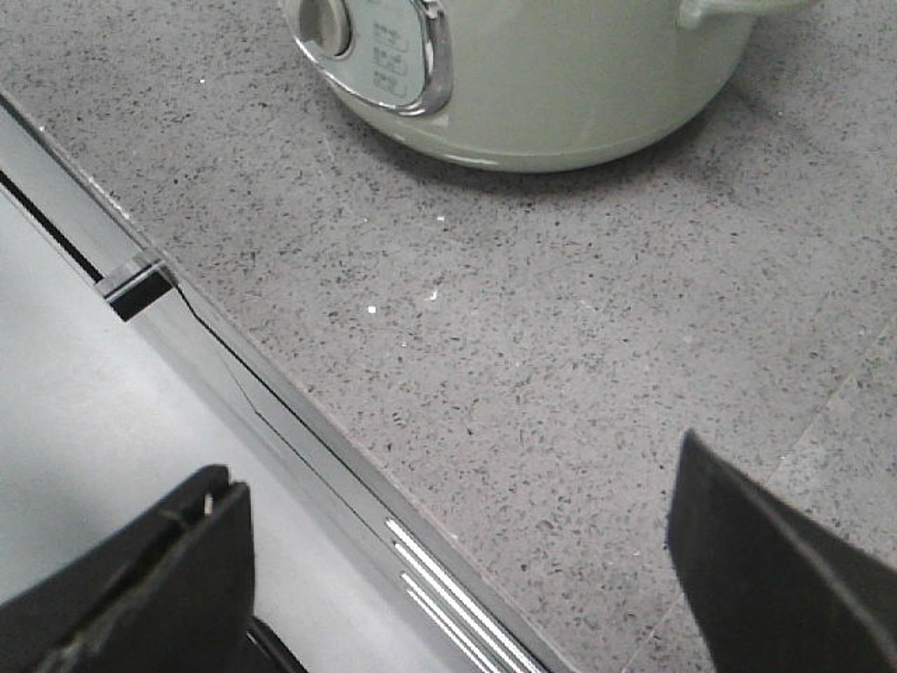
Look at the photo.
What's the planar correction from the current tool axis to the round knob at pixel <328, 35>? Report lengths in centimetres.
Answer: 5.4 cm left, then 8.1 cm up
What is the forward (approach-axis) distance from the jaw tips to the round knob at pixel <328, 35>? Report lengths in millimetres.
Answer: 225 mm
